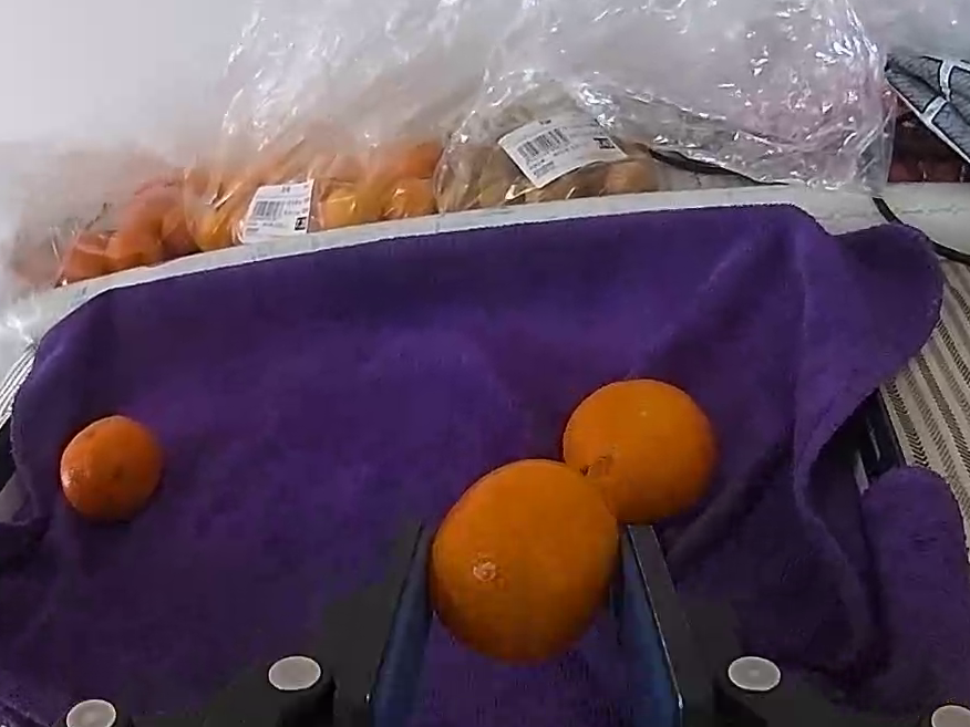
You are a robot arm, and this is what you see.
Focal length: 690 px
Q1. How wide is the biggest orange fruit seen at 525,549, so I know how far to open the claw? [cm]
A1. 2.9 cm

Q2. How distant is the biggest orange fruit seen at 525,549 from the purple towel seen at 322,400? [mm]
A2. 165 mm

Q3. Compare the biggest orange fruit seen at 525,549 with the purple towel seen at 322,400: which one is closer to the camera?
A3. The biggest orange fruit

